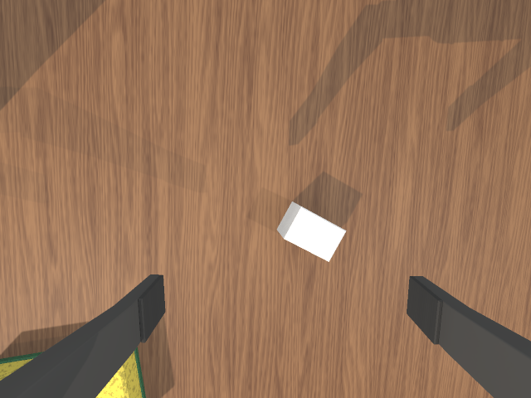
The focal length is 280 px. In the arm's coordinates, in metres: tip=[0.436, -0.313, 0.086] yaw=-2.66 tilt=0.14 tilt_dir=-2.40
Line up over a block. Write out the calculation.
Block: at (310, 231)
Where the gripper would land: (259, 234)
Offset right in the picture ≈ 0.033 m
Offset up in the picture ≈ 0.009 m
Picture right, in the arm's axes = (cos(yaw), sin(yaw)) = (cos(-2.66), sin(-2.66)) = (-0.886, -0.463)
Picture up, in the arm's axes = (-sin(yaw), cos(yaw)) = (0.463, -0.886)
Move = offset right * picture right + offset up * picture up = 0.033 * (-0.886, -0.463) + 0.009 * (0.463, -0.886) = (-0.025, -0.023) m
Target = tip + move = (0.436, -0.313) + (-0.025, -0.023) = (0.411, -0.336) m
Distance to move = sqrt((-0.025)^2 + (-0.023)^2) = 0.034 m
Lined up to begin with (within 0.02 m)? 0.034 >= 0.02, so no
